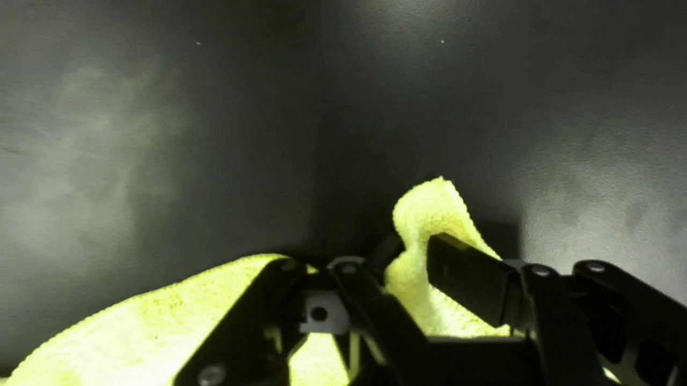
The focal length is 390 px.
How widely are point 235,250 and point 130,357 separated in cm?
6.2

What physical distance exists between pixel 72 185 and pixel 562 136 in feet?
0.689

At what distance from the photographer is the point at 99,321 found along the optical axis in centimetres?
16.9

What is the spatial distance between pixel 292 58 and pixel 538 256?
132 millimetres

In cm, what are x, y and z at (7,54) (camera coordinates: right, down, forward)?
(-14.3, -6.0, 16.7)

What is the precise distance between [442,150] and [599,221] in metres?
0.072

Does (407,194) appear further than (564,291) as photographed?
Yes

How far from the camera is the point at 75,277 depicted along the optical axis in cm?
18.3

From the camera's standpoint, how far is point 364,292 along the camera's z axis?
0.351 ft

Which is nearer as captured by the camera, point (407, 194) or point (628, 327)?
point (628, 327)

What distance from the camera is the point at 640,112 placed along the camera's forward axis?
6.10 inches

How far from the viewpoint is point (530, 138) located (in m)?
0.159

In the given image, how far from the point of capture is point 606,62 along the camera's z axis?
0.153 meters

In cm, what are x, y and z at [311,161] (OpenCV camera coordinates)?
(-1.5, -1.4, 16.7)

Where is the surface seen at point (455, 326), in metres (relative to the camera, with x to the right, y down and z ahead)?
(0.044, 0.053, 0.159)

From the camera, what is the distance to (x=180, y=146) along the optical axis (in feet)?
0.555

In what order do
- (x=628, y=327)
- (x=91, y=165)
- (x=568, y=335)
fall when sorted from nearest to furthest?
(x=568, y=335), (x=628, y=327), (x=91, y=165)

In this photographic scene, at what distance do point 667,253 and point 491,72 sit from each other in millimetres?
105

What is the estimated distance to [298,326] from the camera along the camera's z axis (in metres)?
0.115

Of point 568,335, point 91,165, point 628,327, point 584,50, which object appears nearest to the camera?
point 568,335

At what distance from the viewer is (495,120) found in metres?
0.159

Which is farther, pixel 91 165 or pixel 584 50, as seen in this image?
pixel 91 165
